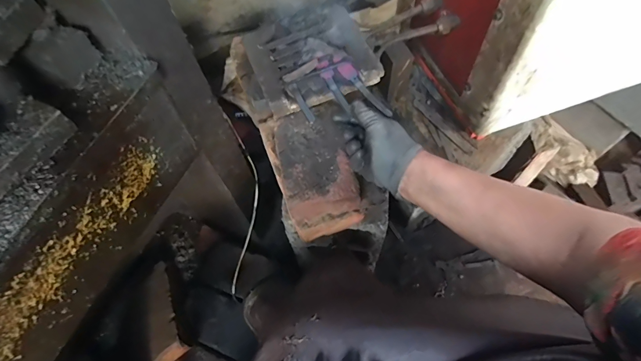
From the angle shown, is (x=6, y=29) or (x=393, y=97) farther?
(x=393, y=97)

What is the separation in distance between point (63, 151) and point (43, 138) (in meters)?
0.02

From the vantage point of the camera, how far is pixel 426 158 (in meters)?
0.42

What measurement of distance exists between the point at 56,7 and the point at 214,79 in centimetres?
90.1

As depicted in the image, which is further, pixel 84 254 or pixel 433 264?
pixel 433 264

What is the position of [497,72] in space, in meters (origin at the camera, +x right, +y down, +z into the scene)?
(0.254, -0.155, 0.499)

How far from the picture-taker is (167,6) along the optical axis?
42.2 centimetres

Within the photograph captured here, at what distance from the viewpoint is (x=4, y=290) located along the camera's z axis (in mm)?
344

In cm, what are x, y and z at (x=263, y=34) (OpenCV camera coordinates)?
(-9.2, -23.4, 56.0)

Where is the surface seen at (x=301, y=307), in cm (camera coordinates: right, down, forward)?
(-2.4, 15.7, 42.9)

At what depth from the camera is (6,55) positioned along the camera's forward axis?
0.34 meters

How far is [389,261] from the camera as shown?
3.014 ft

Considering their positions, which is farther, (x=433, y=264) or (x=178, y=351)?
(x=433, y=264)

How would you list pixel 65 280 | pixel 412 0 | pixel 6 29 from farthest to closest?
pixel 412 0 → pixel 65 280 → pixel 6 29

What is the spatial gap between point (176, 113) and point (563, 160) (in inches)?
37.64

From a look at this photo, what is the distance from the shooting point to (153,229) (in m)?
0.95

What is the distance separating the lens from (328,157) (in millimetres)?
538

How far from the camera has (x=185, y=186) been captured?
781 mm

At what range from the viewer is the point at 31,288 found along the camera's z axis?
14.55 inches

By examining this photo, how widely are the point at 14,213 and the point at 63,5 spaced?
0.758 ft

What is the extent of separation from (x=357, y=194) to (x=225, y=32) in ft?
3.18

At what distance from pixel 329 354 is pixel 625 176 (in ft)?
3.18

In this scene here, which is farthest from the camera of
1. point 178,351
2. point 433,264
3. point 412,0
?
point 433,264
